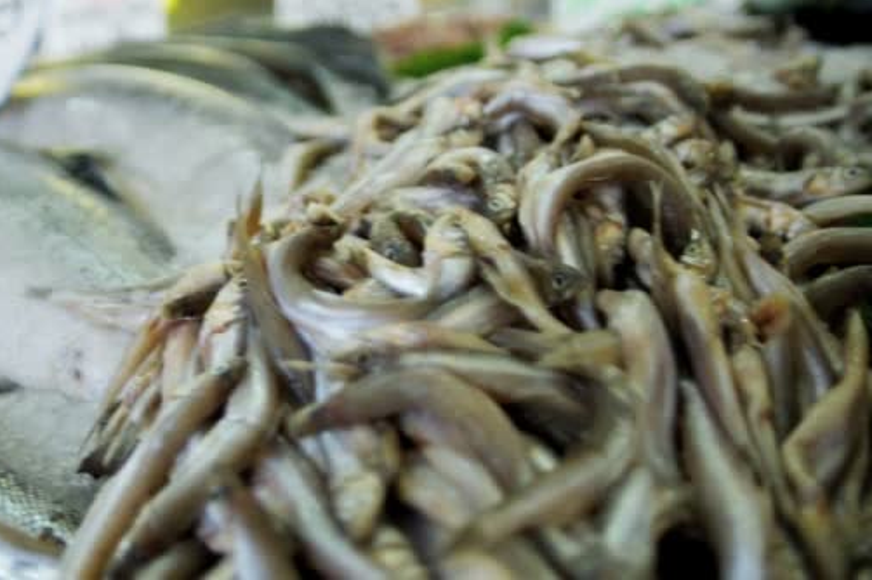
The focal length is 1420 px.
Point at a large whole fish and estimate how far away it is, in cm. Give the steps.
Location: (151, 141)
Opposite edges: (16, 89), (277, 197)
Apparent size = √((277 − 16)² + (197 − 89)²) = 282 px
Physical size ≈ 22.0 cm
Distance from the camera = focal length × physical size ÷ apparent size = 1420 × 22.0 ÷ 282 = 110.8 cm
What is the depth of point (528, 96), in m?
0.89
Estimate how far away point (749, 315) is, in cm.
72.9
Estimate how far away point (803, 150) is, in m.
0.96
